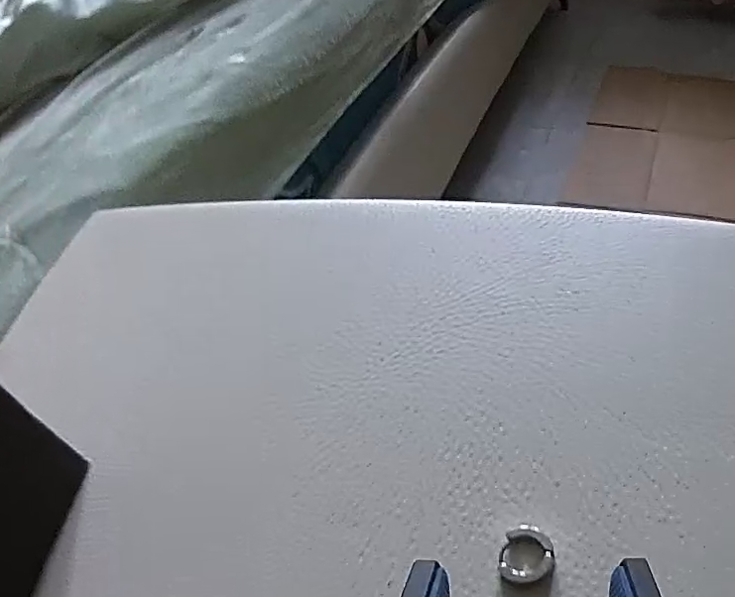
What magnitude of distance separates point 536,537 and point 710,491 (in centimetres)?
4.2

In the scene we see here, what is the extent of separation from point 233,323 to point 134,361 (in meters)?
0.042

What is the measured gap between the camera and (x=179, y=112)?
38.9 cm

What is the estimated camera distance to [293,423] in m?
0.168

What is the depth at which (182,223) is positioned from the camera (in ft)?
0.856

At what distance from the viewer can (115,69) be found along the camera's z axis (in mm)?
508

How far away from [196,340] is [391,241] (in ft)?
0.242

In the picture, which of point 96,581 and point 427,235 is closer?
point 96,581

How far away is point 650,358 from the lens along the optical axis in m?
0.145

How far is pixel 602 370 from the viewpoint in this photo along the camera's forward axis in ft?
0.483

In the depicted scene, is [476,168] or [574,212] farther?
[476,168]

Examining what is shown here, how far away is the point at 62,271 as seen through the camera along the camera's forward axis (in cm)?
27.6

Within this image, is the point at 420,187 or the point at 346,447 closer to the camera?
the point at 346,447

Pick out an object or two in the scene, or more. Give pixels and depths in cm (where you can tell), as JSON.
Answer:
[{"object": "small silver ring", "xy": [526, 557]}, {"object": "white table", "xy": [714, 357], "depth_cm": 13.8}]

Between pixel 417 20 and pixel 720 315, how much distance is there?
0.583 metres

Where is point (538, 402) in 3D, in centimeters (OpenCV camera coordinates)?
(4.2, 2.6, 14.7)

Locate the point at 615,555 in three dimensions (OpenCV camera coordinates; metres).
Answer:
(0.052, 0.054, 0.114)

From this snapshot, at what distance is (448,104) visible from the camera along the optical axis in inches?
29.73
